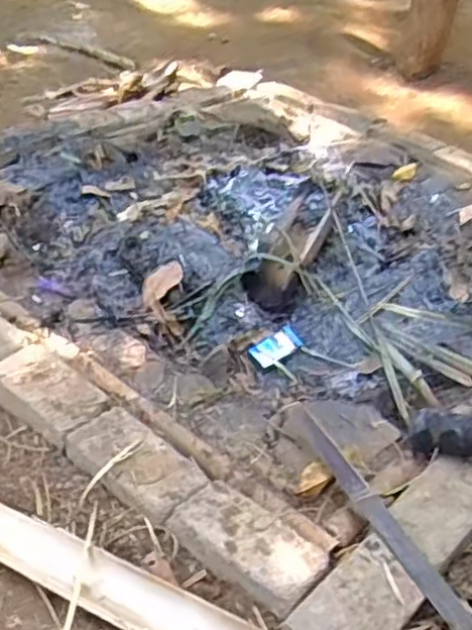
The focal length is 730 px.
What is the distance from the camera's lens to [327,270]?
5.273 ft

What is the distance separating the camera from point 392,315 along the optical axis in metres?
1.549

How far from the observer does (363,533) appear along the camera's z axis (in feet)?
3.347

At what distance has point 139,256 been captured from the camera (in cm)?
157.2

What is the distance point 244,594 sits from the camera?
3.017ft

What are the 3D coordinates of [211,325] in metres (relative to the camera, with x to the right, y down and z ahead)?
(-0.050, 0.023, 1.480)

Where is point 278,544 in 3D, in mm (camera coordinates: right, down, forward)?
(57, 304, 946)

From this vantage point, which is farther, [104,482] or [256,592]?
[104,482]

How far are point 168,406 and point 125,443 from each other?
0.436 ft

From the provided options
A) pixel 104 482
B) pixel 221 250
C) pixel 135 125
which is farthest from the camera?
pixel 135 125

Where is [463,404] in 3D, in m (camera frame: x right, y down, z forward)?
(0.395, 0.156, 1.269)

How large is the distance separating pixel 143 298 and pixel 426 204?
2.818ft

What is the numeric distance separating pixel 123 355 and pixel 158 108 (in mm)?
1115

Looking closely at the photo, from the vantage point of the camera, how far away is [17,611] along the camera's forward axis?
0.928 meters

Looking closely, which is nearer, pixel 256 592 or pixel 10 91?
pixel 256 592

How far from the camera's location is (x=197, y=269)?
1541 millimetres

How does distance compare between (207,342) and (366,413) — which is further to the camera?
(207,342)

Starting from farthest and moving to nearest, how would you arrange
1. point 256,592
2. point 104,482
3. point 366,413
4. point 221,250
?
point 221,250, point 366,413, point 104,482, point 256,592

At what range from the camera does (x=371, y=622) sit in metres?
0.881

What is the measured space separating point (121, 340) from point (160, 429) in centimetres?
25.3

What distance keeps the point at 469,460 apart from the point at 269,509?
327 mm

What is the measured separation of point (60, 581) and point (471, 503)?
593 millimetres

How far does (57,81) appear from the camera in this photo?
2.664 metres
